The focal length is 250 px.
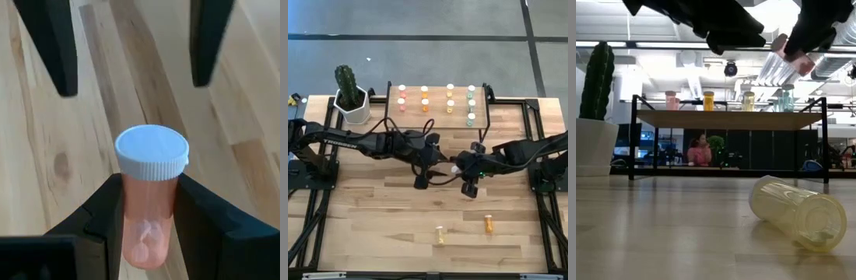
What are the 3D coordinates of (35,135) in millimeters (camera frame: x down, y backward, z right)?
(-6, -298, -127)

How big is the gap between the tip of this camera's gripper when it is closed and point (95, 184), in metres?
0.186

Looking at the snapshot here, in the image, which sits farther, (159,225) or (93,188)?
(93,188)

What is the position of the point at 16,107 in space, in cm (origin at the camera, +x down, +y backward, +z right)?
(-4.1, -30.7, -15.5)

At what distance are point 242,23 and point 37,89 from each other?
0.952ft

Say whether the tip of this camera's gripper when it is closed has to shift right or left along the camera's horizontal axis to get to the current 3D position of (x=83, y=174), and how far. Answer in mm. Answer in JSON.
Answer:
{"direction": "left", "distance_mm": 69}

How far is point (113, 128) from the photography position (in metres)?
0.303

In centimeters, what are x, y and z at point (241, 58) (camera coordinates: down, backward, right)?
(-10.6, -33.6, 13.2)

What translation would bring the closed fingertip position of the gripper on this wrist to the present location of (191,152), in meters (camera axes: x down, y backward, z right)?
(-0.004, -0.189, 0.055)

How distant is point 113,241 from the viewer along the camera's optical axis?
74mm

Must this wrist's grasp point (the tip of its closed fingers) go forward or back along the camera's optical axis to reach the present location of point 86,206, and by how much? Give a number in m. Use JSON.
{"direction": "back", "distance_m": 0.036}

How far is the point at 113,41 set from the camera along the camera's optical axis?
33.8cm

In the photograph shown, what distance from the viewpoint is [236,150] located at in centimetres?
30.1

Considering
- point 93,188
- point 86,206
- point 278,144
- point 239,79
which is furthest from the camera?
point 239,79

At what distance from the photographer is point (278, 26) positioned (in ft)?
1.154

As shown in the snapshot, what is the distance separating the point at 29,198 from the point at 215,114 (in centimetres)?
24.0

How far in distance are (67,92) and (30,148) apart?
0.224m

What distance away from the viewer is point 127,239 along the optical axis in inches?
4.01

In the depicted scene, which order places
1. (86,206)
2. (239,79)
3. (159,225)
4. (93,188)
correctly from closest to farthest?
(86,206), (159,225), (93,188), (239,79)

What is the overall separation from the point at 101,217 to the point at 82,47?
31.1 centimetres

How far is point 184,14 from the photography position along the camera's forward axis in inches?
13.94

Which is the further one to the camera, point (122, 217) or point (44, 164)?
point (44, 164)

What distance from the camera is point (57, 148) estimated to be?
295 millimetres

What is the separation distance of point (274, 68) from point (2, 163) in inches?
14.16

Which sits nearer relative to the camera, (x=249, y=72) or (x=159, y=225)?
(x=159, y=225)

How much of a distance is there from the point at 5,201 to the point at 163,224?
0.794 ft

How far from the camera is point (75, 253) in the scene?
36 millimetres
